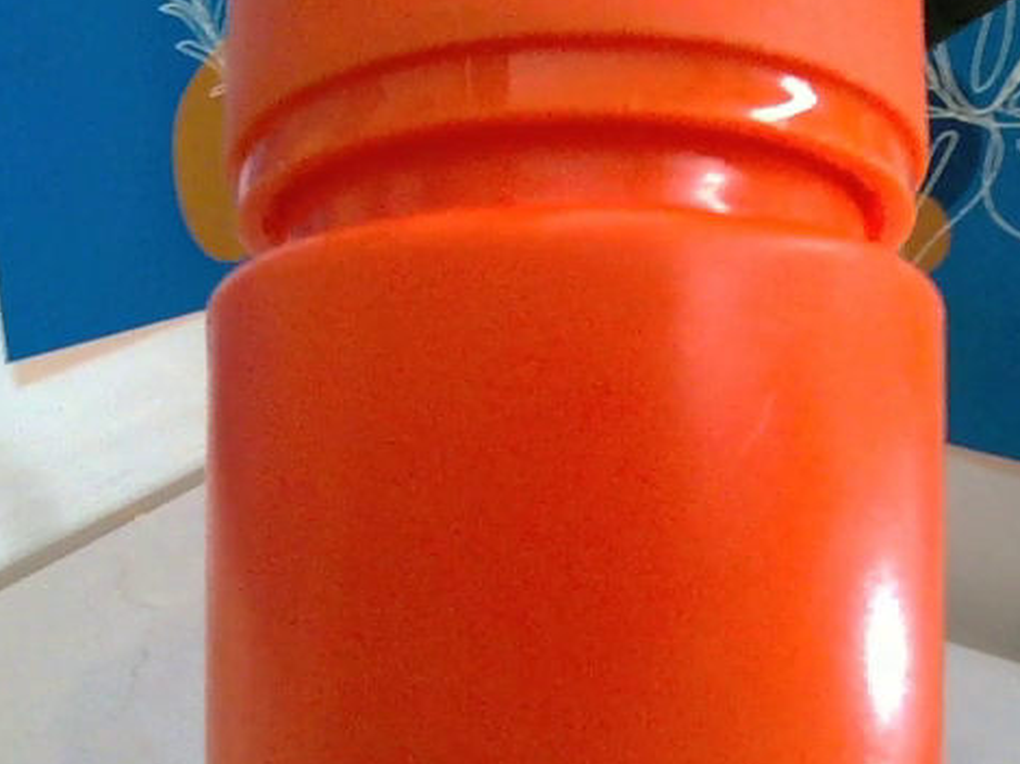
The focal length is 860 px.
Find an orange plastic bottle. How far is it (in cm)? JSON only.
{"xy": [578, 461], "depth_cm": 4.9}
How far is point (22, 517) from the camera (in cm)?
53.5
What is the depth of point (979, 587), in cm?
64.9
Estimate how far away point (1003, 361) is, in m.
0.59
